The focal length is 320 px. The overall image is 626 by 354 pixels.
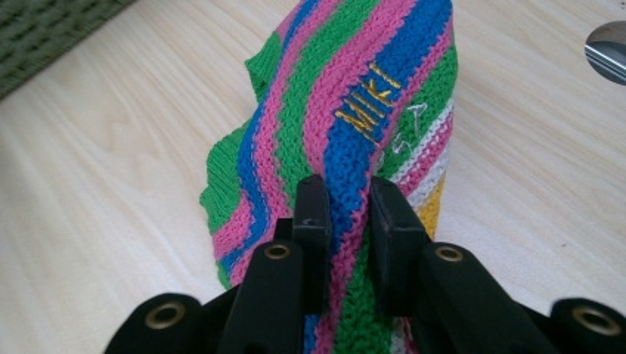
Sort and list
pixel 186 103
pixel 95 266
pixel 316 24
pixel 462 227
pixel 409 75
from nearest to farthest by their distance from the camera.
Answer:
pixel 409 75 → pixel 316 24 → pixel 462 227 → pixel 95 266 → pixel 186 103

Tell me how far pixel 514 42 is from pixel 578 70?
40 mm

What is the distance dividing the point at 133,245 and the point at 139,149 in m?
0.066

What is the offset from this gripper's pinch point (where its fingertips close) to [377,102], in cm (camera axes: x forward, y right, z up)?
(-0.6, 1.3, 3.1)

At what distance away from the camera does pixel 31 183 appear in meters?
0.225

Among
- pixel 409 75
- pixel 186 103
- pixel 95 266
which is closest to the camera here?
pixel 409 75

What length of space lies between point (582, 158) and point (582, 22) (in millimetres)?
95

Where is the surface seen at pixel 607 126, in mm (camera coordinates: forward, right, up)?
(182, 169, 29)

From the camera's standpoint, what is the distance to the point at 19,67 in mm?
244

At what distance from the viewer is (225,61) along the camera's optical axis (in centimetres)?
23.5

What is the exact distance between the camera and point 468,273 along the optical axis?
0.061 m

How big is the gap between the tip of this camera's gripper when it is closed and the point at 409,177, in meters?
0.026

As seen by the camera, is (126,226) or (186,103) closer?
(126,226)

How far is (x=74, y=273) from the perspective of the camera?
200 mm

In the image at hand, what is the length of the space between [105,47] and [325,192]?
0.857ft

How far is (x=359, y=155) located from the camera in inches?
3.74

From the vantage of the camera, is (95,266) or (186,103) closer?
(95,266)

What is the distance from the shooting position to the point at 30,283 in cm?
20.1

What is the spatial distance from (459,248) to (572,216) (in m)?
0.147

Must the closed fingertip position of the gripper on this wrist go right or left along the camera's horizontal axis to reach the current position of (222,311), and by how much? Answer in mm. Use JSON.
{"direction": "left", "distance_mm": 27}

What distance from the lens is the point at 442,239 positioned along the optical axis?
0.577 feet

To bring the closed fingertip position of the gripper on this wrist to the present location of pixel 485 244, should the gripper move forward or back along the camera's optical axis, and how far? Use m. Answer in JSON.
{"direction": "forward", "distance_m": 0.060}

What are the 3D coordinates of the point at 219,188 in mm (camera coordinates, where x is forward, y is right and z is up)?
(163, -47, -6)

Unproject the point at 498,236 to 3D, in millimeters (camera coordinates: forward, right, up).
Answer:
(172, 100, -32)

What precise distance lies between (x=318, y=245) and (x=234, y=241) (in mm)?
77

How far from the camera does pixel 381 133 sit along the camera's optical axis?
4.02 inches

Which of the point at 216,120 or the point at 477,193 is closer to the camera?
the point at 477,193
